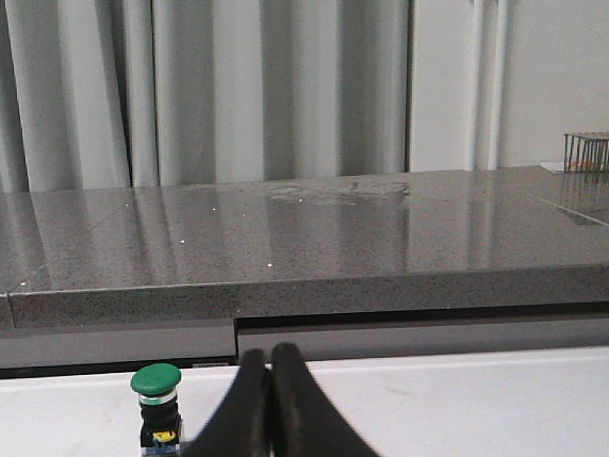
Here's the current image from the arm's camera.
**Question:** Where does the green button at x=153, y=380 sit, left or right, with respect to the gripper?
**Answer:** Left.

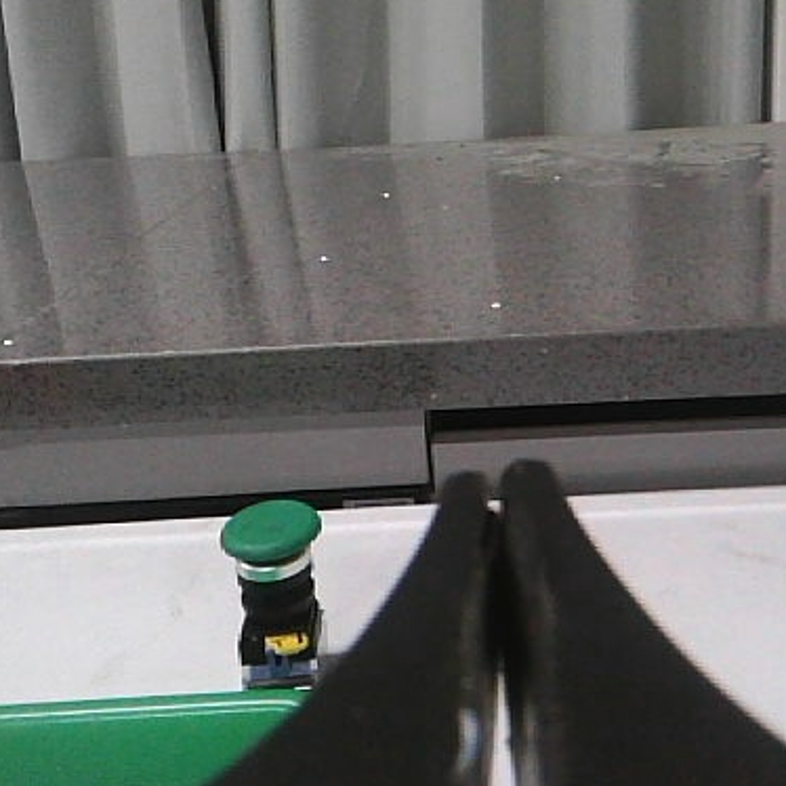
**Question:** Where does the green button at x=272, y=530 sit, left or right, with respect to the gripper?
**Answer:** Left.

